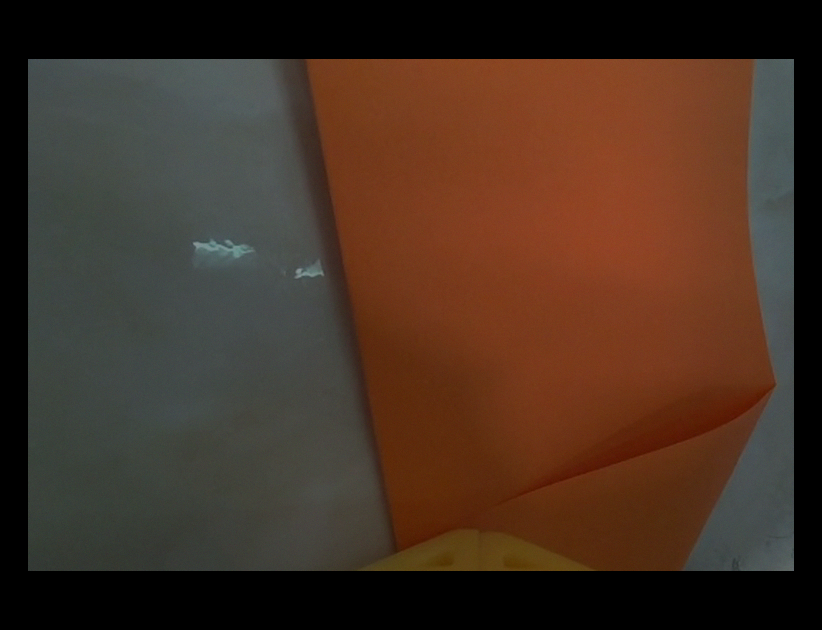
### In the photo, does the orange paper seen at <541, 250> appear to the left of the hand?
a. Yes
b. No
b

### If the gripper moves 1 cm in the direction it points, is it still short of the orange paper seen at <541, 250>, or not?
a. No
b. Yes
b

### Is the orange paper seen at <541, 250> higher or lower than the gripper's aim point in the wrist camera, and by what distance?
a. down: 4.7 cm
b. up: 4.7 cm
b

